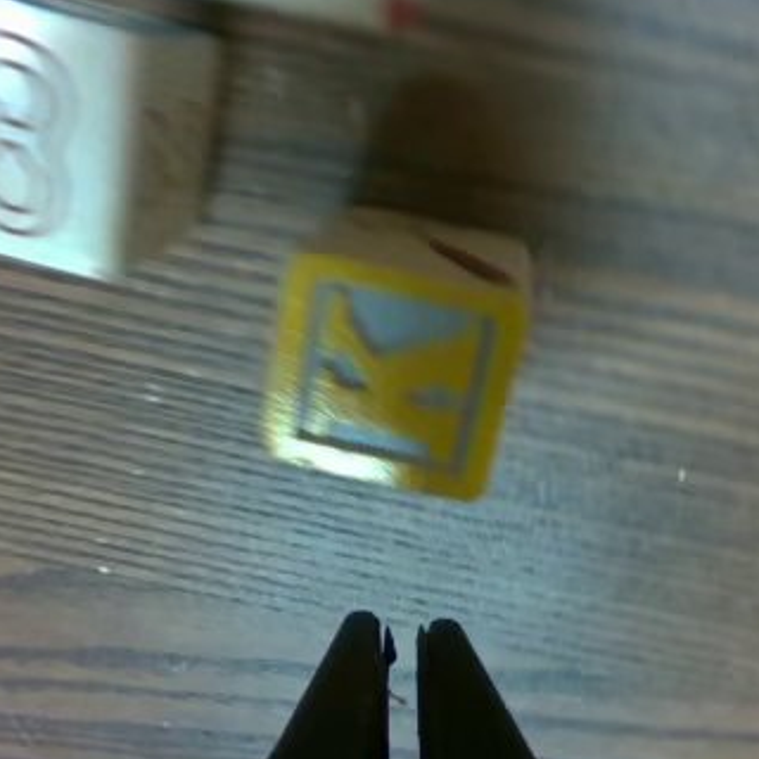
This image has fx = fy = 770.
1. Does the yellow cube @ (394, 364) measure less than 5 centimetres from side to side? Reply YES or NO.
YES.
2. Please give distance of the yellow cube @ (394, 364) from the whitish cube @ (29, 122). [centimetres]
5.1 centimetres.
